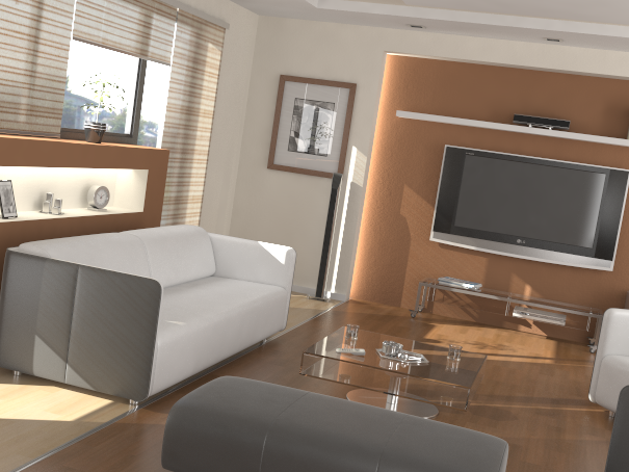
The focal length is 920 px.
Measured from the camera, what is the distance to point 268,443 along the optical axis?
3.47m

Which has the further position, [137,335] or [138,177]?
[138,177]

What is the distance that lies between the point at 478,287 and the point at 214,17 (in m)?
3.29

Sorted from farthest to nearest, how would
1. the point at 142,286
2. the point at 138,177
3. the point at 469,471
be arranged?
the point at 138,177
the point at 142,286
the point at 469,471

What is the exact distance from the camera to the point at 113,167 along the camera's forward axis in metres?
6.22

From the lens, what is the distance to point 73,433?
13.2ft

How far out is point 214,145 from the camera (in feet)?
26.7

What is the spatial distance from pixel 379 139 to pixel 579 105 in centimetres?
178

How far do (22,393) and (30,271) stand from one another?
23.8 inches

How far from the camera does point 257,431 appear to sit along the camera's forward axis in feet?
11.4

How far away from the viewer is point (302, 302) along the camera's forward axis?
820 cm

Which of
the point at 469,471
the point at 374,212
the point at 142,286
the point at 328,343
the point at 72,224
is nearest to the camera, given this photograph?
the point at 469,471

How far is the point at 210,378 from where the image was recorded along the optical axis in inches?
206

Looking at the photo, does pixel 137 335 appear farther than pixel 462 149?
No

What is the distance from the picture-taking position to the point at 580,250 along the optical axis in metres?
8.14

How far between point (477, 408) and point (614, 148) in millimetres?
3545

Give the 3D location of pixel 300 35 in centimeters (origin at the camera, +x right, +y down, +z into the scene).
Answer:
(-13, -185, 855)

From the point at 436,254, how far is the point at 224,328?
3675 millimetres

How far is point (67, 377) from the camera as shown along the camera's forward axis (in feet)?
14.9

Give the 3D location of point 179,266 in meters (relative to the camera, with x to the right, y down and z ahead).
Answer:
(-0.89, 0.20, 6.01)

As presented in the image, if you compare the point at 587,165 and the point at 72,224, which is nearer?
the point at 72,224

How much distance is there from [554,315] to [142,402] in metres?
4.52

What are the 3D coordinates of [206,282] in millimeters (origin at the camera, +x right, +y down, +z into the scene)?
(-740, 316, 6269)
